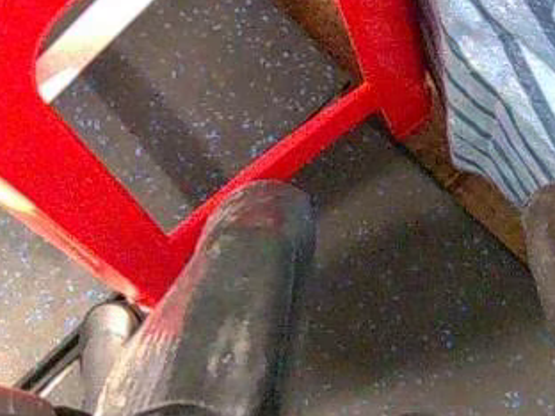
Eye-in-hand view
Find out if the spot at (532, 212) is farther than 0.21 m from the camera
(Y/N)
N
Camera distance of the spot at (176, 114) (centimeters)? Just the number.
71.9
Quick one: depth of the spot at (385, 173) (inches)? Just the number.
26.3
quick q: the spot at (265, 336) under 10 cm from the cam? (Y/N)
Y
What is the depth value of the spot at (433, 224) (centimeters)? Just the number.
64.7
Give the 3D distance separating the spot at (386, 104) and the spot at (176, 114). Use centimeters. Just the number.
22.1
